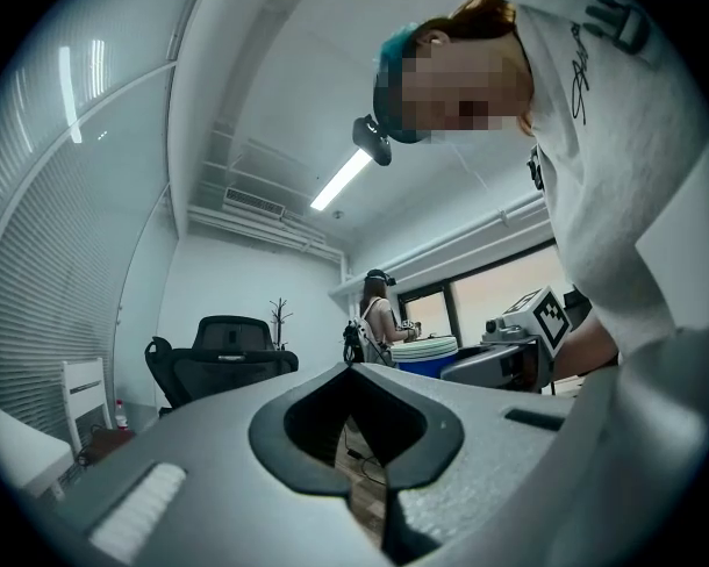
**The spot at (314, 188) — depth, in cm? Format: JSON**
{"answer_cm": 262.8}

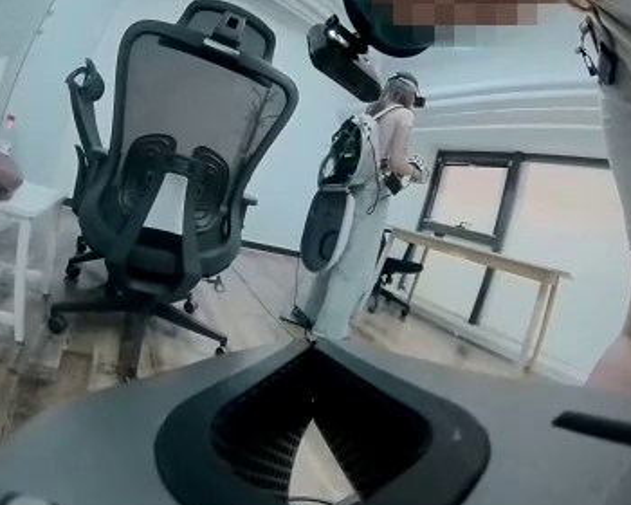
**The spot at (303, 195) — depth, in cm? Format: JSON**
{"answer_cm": 328.7}

